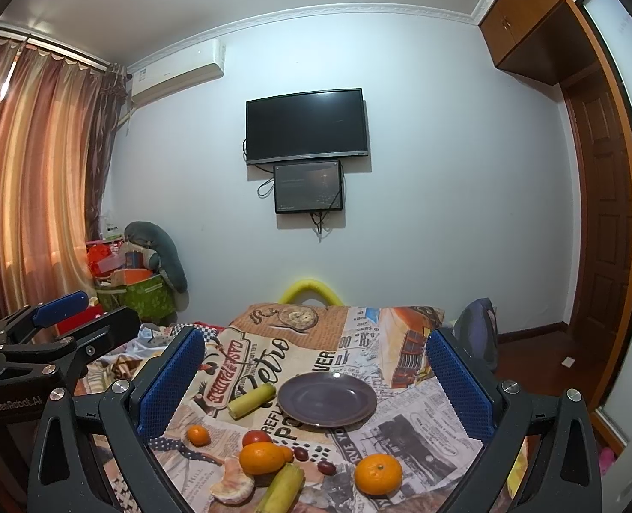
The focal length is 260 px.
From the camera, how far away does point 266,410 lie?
444 millimetres

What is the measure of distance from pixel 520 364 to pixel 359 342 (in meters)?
1.40

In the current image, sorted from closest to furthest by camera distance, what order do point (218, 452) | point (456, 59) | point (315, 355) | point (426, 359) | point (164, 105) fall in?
point (218, 452) < point (426, 359) < point (315, 355) < point (456, 59) < point (164, 105)

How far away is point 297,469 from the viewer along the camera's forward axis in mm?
275

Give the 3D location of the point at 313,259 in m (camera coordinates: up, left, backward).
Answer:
(-0.021, 0.014, -1.606)

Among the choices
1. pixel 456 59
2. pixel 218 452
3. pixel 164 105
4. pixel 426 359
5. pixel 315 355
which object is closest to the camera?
pixel 218 452

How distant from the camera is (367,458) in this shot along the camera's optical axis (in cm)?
28.4

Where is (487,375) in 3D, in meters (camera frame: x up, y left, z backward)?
(-0.043, -0.062, -0.074)

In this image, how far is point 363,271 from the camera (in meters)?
1.58

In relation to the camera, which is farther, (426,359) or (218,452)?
(426,359)

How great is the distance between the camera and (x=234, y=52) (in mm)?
1443

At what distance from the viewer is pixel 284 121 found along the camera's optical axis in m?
1.43

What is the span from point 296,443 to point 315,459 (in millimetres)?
50

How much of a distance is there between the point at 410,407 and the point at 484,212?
1458 millimetres

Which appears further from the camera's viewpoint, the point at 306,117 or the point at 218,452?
the point at 306,117

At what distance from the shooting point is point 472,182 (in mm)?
1407

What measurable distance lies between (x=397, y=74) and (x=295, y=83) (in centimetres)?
66.9

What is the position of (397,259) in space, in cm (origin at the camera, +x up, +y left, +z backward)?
(-2.0, -48.7, -154.1)

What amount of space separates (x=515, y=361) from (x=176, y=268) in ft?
7.76

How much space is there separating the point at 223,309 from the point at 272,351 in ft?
3.88

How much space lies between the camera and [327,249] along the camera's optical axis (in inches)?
62.46

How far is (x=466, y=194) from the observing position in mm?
1425

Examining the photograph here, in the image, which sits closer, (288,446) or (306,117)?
(288,446)
